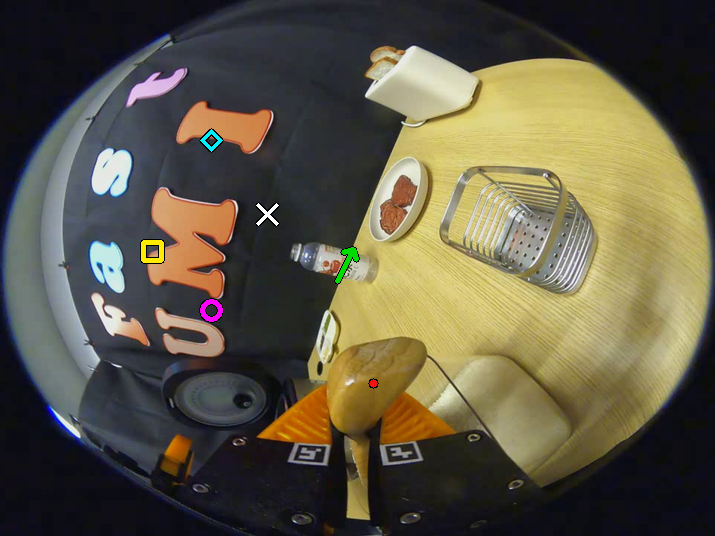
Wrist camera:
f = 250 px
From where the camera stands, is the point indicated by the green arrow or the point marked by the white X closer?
The point marked by the white X
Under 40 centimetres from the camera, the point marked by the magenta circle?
Nope
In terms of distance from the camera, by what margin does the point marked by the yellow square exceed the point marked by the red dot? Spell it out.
Forty-eight centimetres
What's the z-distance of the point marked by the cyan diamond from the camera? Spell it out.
Forty-eight centimetres
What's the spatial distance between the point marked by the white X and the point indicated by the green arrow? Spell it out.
Twenty-nine centimetres
